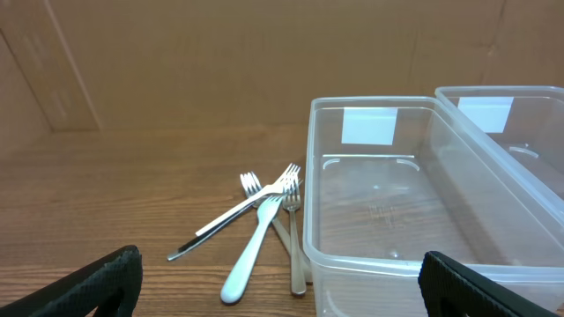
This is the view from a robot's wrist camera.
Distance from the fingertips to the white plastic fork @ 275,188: 310 millimetres.
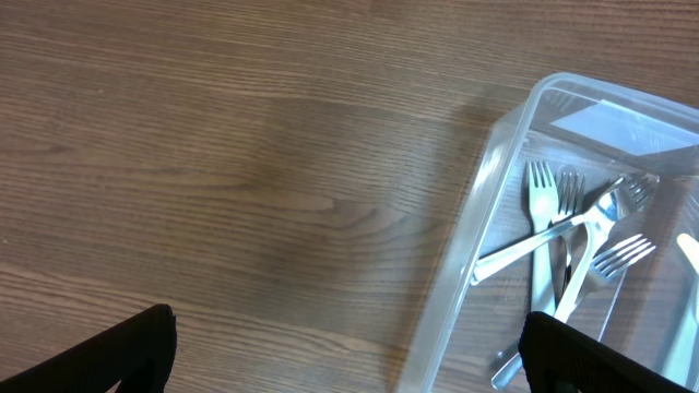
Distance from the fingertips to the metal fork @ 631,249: 347 millimetres.
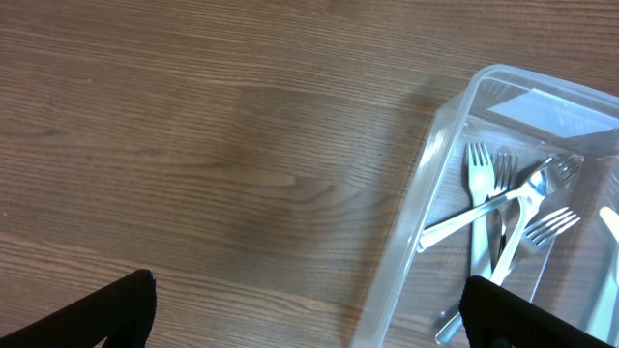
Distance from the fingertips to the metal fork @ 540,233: 332 millimetres.
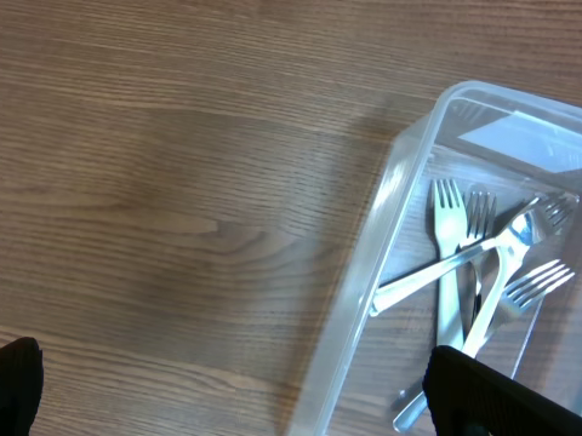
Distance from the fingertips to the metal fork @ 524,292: 332 millimetres.
